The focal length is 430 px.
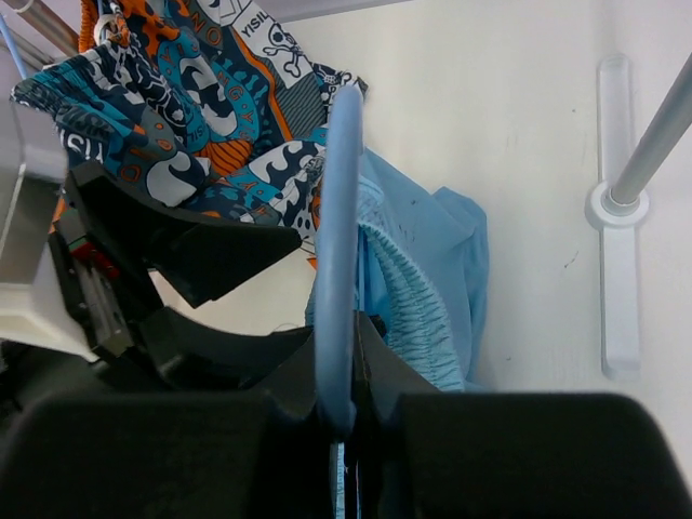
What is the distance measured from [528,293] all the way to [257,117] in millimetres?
402

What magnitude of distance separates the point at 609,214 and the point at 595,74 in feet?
0.654

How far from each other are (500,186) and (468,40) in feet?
0.740

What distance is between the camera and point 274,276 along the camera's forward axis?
564 mm

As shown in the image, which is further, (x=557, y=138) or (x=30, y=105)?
(x=557, y=138)

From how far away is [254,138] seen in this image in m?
0.548

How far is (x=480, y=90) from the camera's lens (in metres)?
0.555

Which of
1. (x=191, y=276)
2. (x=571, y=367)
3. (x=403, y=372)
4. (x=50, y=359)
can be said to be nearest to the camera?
(x=403, y=372)

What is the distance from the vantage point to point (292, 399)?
7.2 centimetres

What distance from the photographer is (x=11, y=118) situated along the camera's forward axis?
104 millimetres

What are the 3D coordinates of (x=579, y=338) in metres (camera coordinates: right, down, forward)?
(0.243, 0.079, 0.446)

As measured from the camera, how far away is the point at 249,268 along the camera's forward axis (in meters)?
0.253

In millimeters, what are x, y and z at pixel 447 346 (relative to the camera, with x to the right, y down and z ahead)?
(45, 38, 197)

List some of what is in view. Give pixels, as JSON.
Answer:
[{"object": "pale blue hanger", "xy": [338, 238]}]

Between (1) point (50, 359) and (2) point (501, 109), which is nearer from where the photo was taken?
(1) point (50, 359)

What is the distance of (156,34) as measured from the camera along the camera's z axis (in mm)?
415

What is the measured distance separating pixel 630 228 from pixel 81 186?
486 mm

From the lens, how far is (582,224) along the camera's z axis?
0.476m
